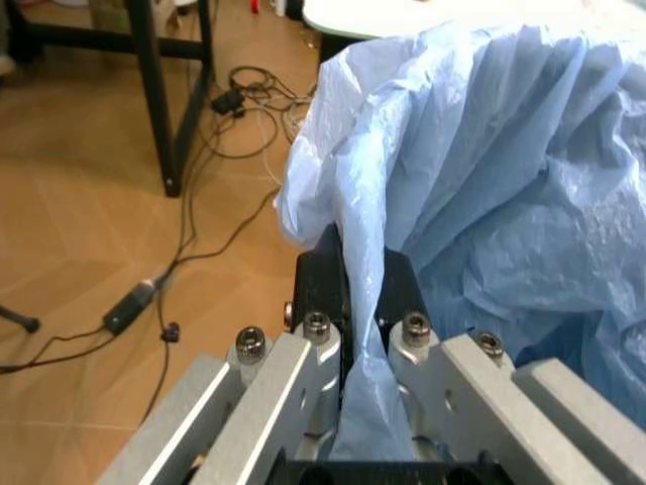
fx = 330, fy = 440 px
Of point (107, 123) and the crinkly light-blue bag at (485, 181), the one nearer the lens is the crinkly light-blue bag at (485, 181).
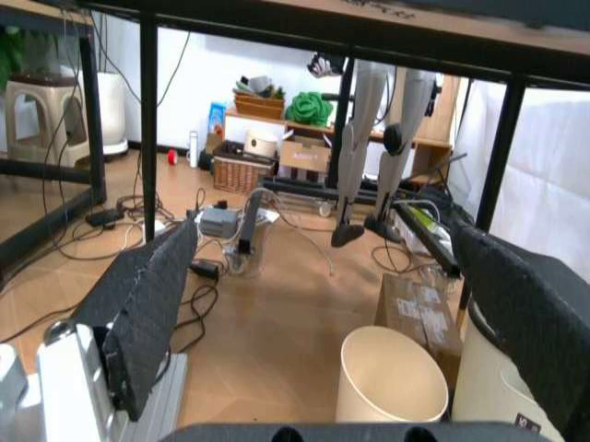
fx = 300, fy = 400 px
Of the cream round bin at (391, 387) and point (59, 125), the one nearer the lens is the cream round bin at (391, 387).
